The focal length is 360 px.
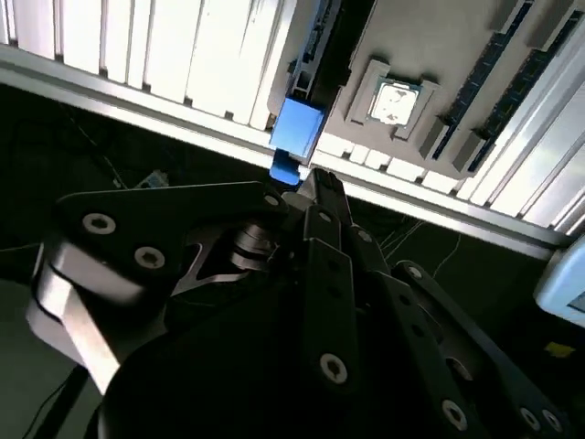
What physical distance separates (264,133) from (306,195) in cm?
21.4

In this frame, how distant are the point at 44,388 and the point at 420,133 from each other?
1.55 meters

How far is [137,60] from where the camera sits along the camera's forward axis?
32.0cm

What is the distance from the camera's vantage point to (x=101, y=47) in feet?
1.04

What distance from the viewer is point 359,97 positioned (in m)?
0.31

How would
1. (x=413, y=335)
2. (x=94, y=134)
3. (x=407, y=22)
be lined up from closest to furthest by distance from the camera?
(x=413, y=335)
(x=407, y=22)
(x=94, y=134)

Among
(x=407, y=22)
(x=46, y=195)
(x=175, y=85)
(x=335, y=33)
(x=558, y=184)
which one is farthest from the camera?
(x=46, y=195)

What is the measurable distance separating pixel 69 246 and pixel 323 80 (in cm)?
13.9

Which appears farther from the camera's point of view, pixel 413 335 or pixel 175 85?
pixel 175 85

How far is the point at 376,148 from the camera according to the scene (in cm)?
34.4

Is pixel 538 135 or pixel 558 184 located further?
pixel 558 184

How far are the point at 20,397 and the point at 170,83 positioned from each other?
57.29 inches

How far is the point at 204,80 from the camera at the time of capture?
0.33 metres

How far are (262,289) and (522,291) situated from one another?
5.870 feet

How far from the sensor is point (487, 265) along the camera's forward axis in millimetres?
1491

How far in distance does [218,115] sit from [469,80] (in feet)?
0.74

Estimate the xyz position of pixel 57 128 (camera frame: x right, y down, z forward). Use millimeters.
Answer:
(-808, -308, 1233)

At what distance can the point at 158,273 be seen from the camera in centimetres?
7.1

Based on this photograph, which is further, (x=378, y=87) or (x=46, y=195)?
(x=46, y=195)

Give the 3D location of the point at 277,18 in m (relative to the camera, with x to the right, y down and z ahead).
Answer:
(-0.012, -0.164, 0.297)

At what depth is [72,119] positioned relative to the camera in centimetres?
121.6

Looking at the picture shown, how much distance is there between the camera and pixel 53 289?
0.246 feet

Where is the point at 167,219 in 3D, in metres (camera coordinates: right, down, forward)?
(-0.029, 0.000, 0.085)
